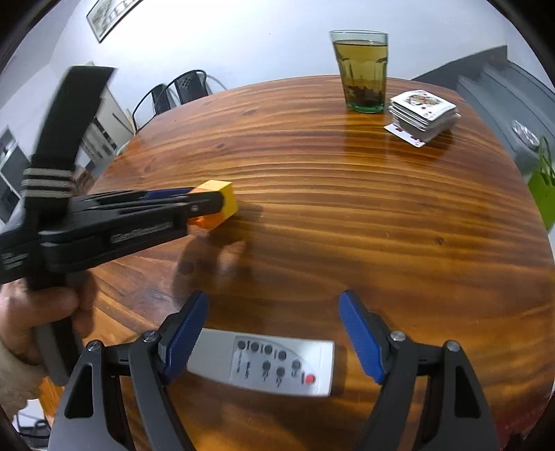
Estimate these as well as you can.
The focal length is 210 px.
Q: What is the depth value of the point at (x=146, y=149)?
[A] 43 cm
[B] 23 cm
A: A
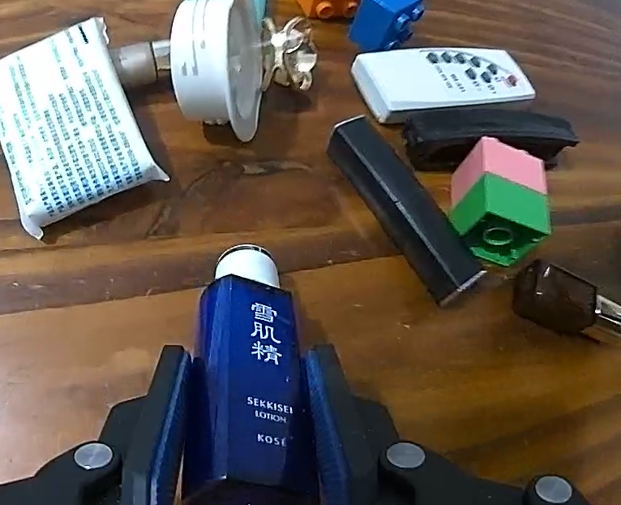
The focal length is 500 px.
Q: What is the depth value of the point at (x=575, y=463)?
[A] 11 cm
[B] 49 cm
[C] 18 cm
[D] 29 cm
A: C
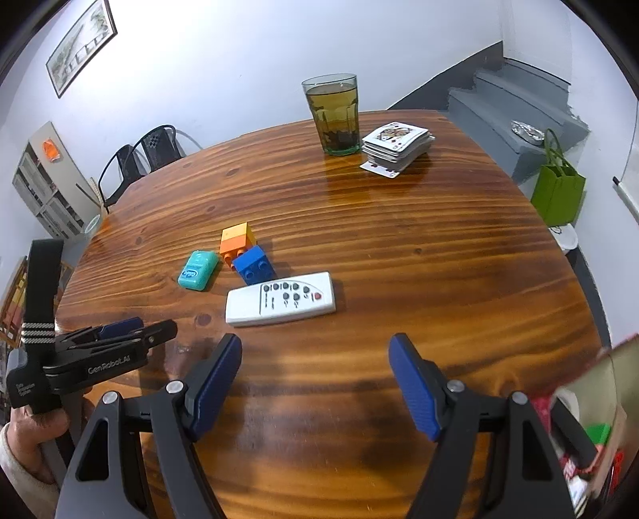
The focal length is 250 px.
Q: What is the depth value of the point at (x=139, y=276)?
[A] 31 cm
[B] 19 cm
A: A
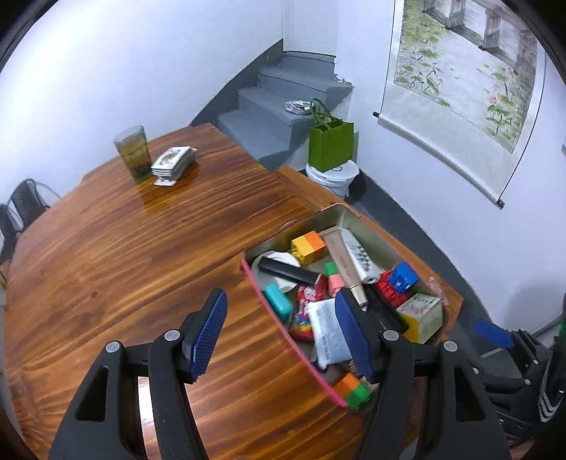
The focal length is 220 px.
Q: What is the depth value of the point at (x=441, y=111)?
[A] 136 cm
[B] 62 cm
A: B
